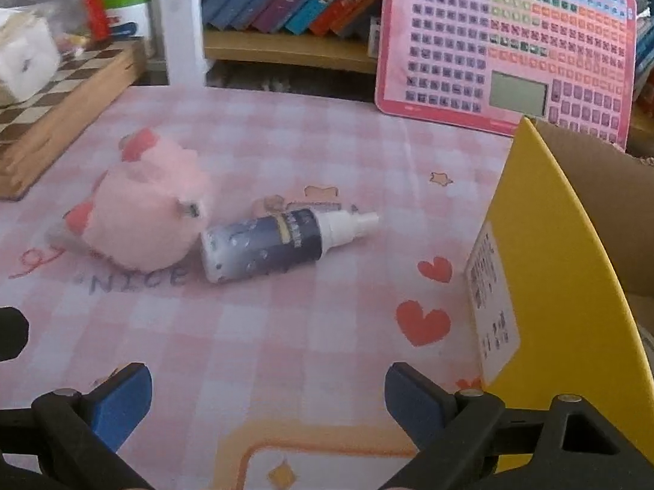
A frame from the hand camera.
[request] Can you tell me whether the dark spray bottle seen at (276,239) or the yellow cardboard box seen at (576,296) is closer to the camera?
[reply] the yellow cardboard box
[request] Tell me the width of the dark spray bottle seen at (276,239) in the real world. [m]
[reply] 0.04m
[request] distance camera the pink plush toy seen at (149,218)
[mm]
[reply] 239mm
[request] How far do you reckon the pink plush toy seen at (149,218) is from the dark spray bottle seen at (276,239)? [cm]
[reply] 7cm
